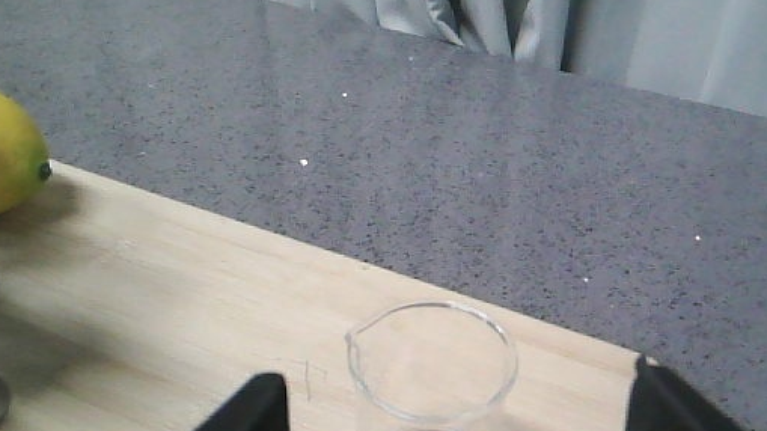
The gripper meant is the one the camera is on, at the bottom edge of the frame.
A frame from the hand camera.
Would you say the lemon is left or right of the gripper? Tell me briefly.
My answer: left.
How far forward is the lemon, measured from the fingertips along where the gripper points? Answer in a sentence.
The lemon is 21.9 centimetres ahead.
